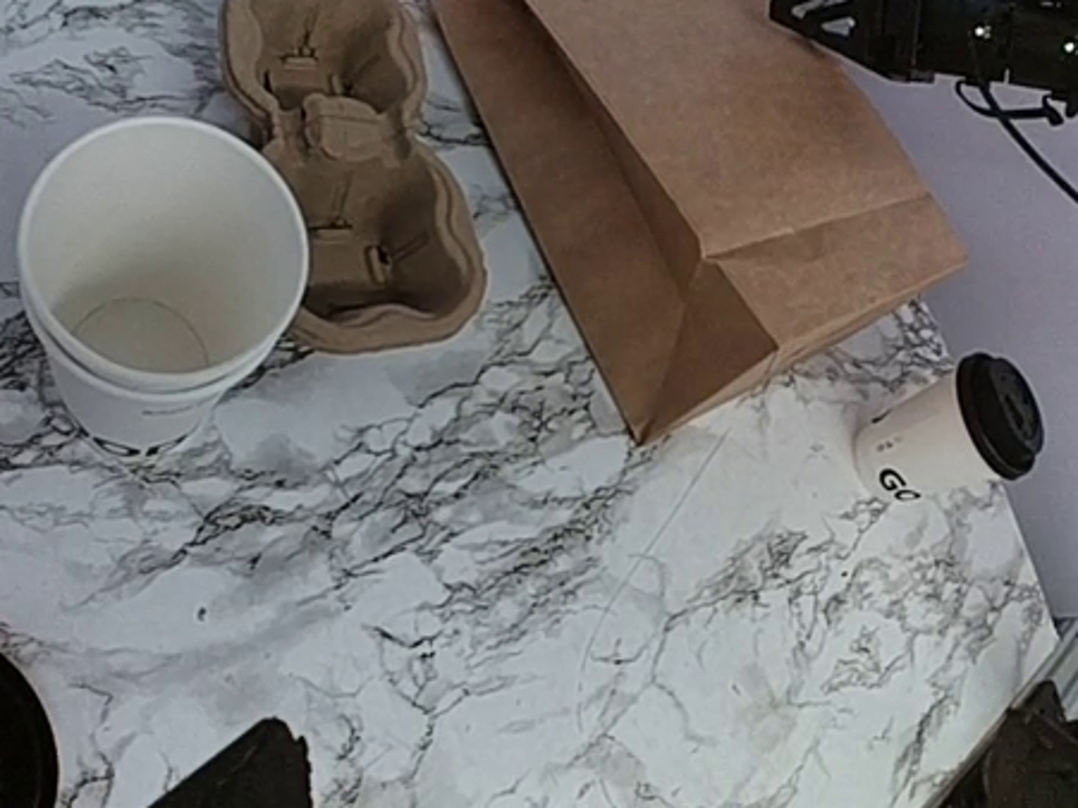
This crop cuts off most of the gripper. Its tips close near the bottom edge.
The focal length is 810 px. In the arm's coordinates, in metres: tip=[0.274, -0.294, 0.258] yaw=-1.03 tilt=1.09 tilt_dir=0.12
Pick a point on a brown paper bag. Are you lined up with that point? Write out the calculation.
Brown paper bag: pixel (727, 209)
Spot straight below the gripper: (257, 741)
Error right in the image ≈ 0.166 m
Error up in the image ≈ 0.262 m
Image right, in the arm's axes = (cos(yaw), sin(yaw)) = (cos(-1.03), sin(-1.03)) = (0.515, -0.857)
Image up, in the arm's axes = (-sin(yaw), cos(yaw)) = (0.857, 0.515)
Move = error right · image right + error up · image up = 0.166 · (0.515, -0.857) + 0.262 · (0.857, 0.515) = (0.310, -0.007) m
New position = tip + move = (0.274, -0.294) + (0.310, -0.007) = (0.584, -0.301) m
Distance to move = √(0.310² + (-0.007)²) = 0.310 m
Lined up (within 0.02 m)? 0.310 ≥ 0.02, so no
